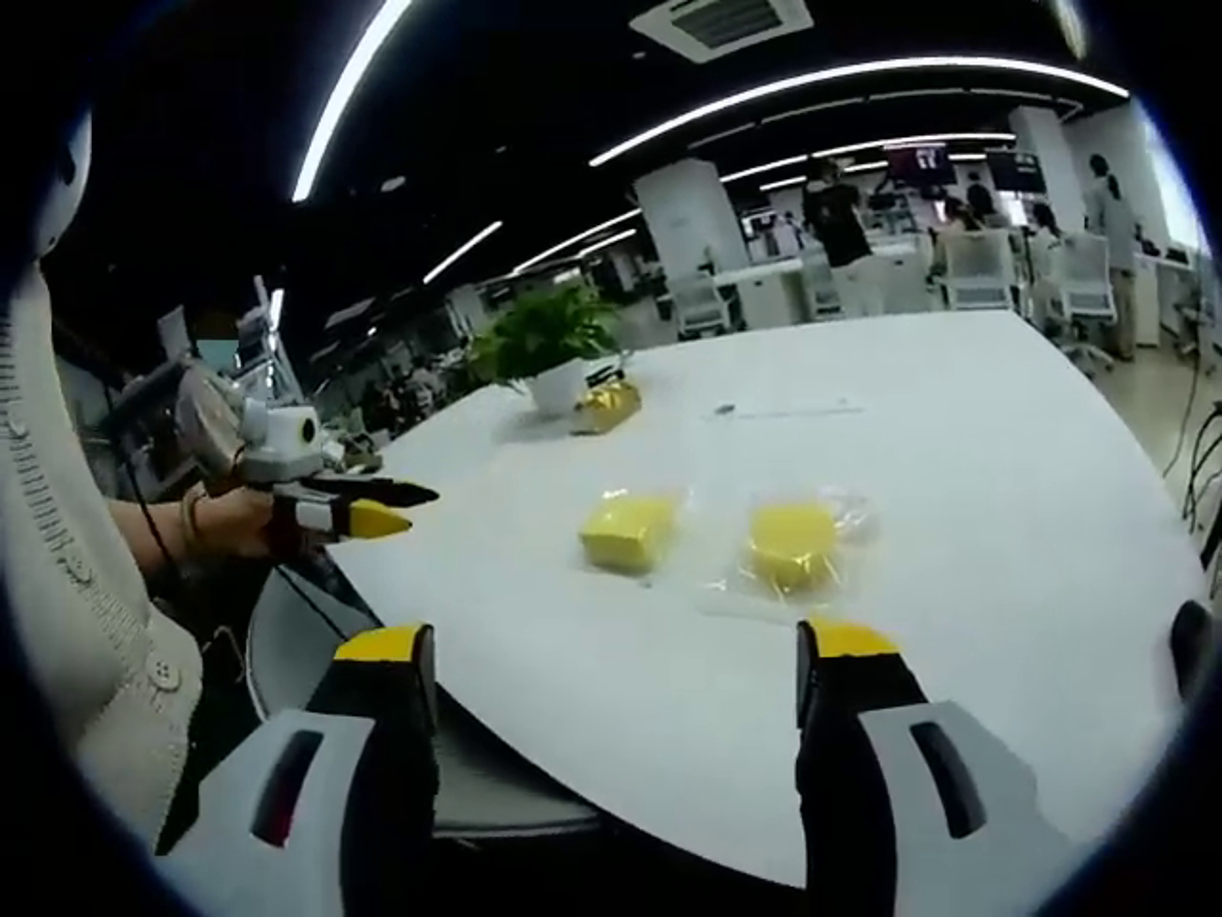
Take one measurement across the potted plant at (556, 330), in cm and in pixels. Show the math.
Physical size ≈ 28.3 cm
Edges: (519, 381), (587, 288)
Size in the image = √((587 - 519)² + (381 - 288)²) = 115 px
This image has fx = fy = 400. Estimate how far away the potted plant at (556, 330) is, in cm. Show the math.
Distance = focal length × physical size / size in the image = 400 × 28.3 / 115 = 98.4 cm
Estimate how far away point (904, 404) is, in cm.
48.2
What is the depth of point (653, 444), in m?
0.674
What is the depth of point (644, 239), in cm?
530.6
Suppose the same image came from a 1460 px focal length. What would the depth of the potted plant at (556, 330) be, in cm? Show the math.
Distance = focal length × physical size / size in the image = 1460 × 28.3 / 115 = 359.3 cm
